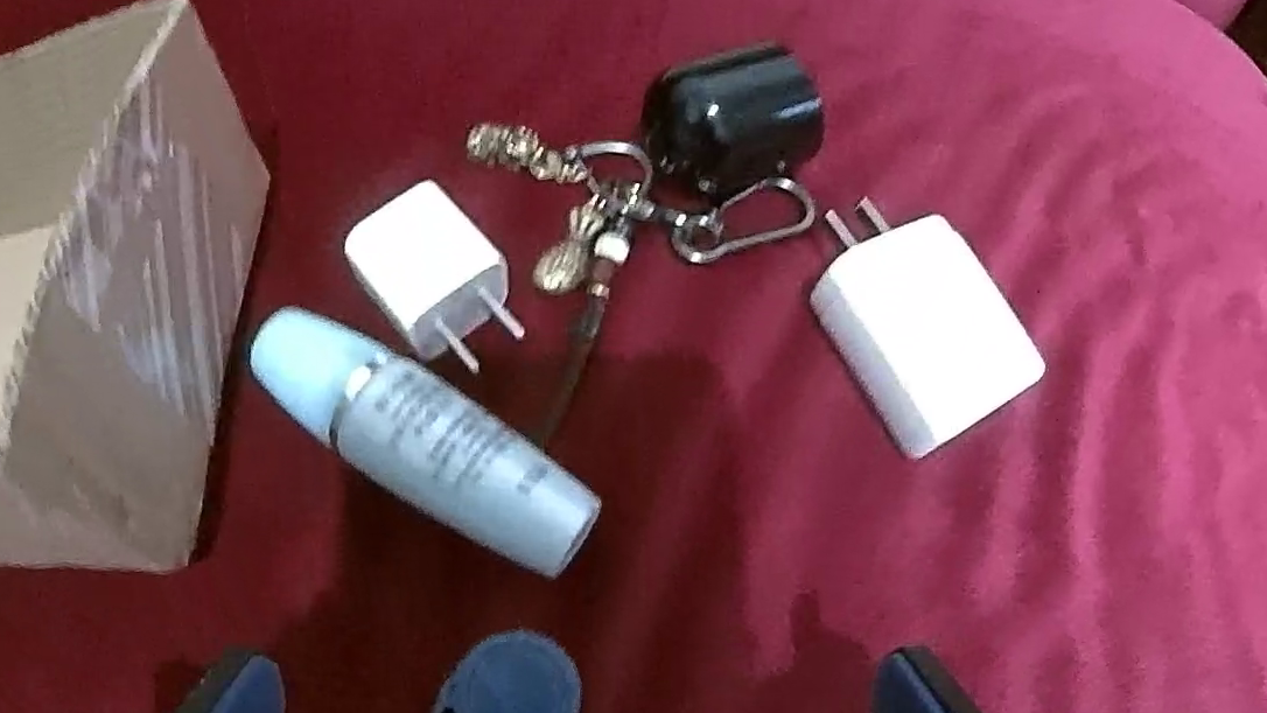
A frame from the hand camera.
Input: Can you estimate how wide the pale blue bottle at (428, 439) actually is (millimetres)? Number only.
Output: 26
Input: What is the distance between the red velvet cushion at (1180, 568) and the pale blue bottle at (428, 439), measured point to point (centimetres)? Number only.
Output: 22.4
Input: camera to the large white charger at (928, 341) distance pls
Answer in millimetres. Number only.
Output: 157
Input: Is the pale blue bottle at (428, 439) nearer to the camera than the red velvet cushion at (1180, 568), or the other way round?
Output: pale blue bottle
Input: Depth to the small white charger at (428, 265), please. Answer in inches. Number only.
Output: 6.2
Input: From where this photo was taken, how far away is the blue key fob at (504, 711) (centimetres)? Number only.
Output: 14.5
